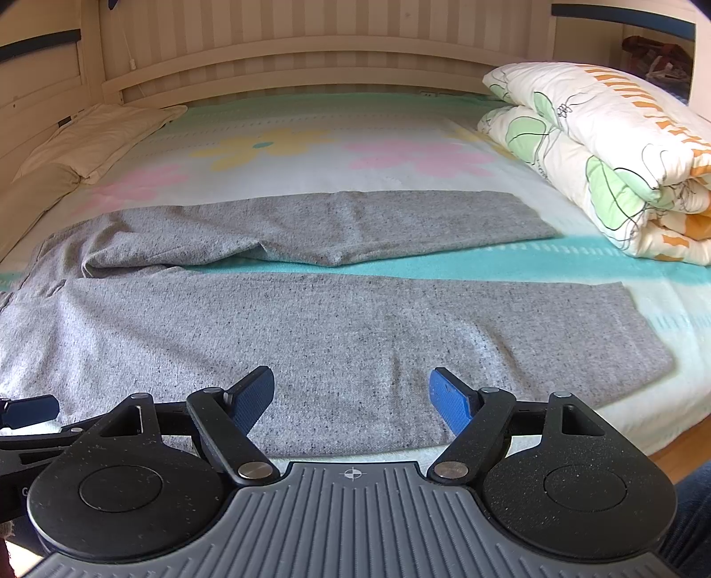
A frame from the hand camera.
Question: Does the spot at pixel (411, 172) lie farther from the camera than the spot at pixel (293, 533)?
Options: Yes | No
Answer: Yes

Question: Distance of the spot at pixel (172, 111) relative to the spot at pixel (535, 138)?
Options: 128.0 cm | 43.4 cm | 74.5 cm | 219.9 cm
Answer: 128.0 cm

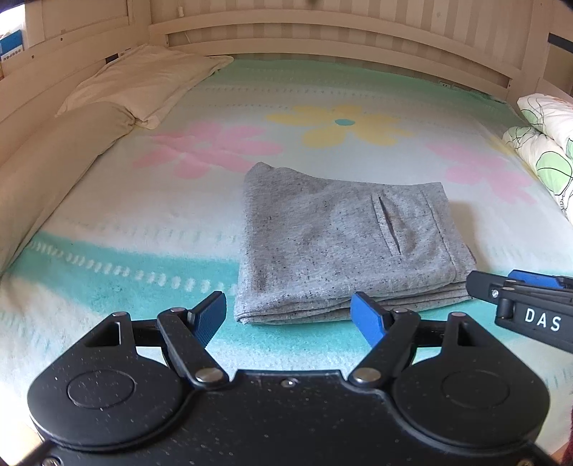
Question: Does the spot at pixel (457, 352) lie farther from the camera than the spot at pixel (155, 196)?
Options: No | Yes
Answer: No

Question: Distance of the spot at pixel (457, 352) relative to the spot at pixel (382, 288)?
Options: 41.6 cm | 19.3 cm
Answer: 19.3 cm

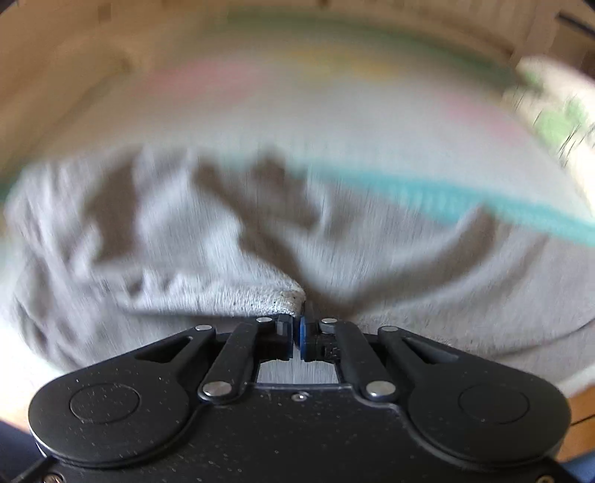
Question: Does the spot at pixel (247, 394) lie farther from the camera than the spot at pixel (288, 137)?
Options: No | Yes
Answer: No

Question: Distance of the spot at pixel (465, 146) relative to the spot at pixel (118, 65)?
Options: 80.3 cm | 355.1 cm | 168.9 cm
Answer: 80.3 cm

